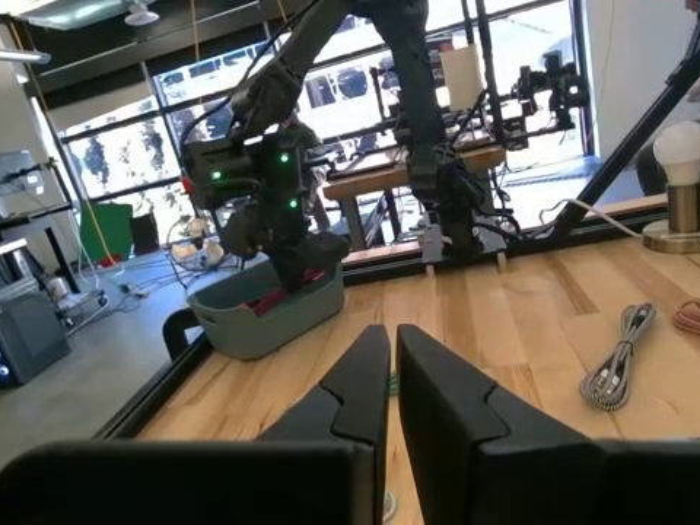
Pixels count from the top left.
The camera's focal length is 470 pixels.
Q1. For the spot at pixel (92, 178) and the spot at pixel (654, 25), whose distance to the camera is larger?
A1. In terms of distance to the camera, between the spot at pixel (92, 178) and the spot at pixel (654, 25) the larger belongs to the spot at pixel (92, 178).

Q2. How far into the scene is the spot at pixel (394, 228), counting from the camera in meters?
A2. The spot at pixel (394, 228) lies at roughly 3.14 m from the camera.

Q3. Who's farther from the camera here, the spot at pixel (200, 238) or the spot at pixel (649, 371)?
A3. When the spot at pixel (200, 238) and the spot at pixel (649, 371) are compared by camera distance, the farther is the spot at pixel (200, 238).

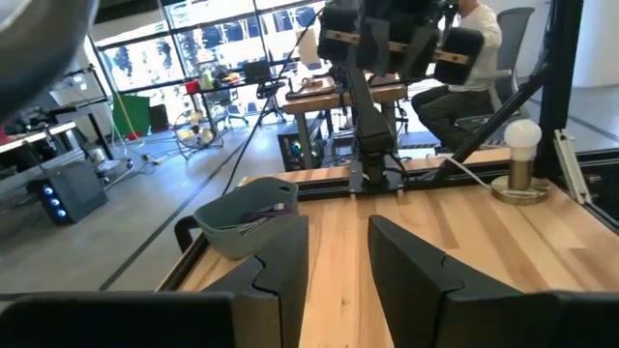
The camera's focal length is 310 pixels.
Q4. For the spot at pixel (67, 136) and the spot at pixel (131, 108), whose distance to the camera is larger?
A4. In terms of distance to the camera, between the spot at pixel (67, 136) and the spot at pixel (131, 108) the larger belongs to the spot at pixel (131, 108).

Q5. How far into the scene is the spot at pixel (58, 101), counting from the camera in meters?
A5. The spot at pixel (58, 101) lies at roughly 3.38 m from the camera.

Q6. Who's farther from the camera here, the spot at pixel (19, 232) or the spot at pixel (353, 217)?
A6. When the spot at pixel (19, 232) and the spot at pixel (353, 217) are compared by camera distance, the farther is the spot at pixel (19, 232).

